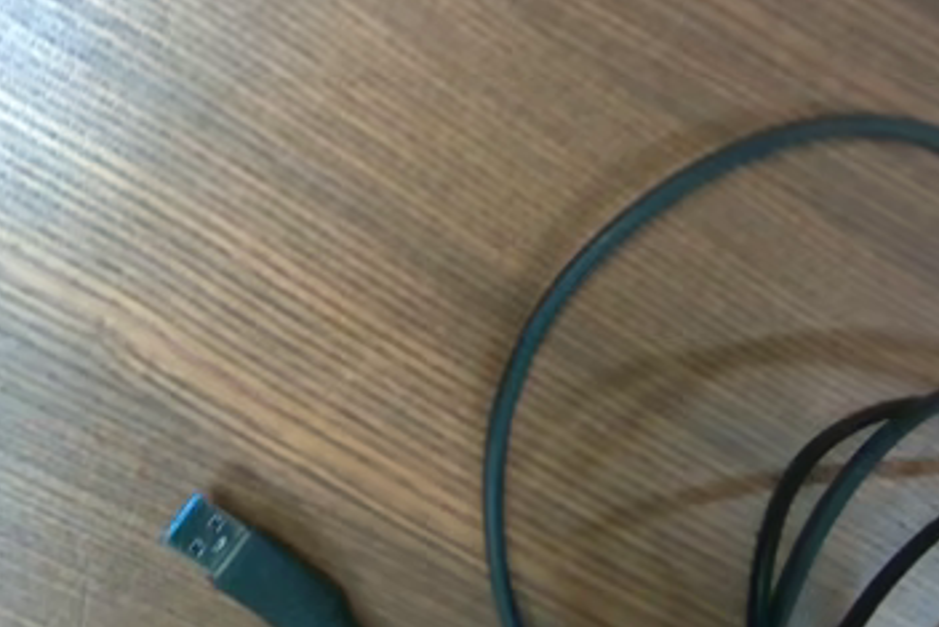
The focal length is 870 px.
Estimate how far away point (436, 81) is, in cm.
16.8
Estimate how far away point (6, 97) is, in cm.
16.5
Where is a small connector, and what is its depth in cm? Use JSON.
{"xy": [254, 569], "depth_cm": 17.4}
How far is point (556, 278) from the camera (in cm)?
17.5
